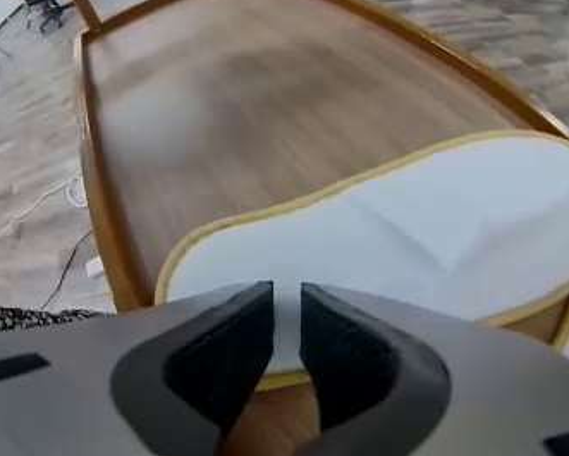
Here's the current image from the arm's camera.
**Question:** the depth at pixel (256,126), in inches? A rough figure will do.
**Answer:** Around 7 inches.

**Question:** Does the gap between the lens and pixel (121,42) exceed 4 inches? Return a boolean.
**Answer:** True

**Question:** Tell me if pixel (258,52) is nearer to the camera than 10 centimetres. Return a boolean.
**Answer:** False

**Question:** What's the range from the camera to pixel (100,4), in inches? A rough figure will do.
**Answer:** Around 76 inches.

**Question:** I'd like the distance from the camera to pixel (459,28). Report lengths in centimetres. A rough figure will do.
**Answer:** Around 112 centimetres.

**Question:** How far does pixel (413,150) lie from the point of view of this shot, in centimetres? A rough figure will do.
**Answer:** Around 15 centimetres.

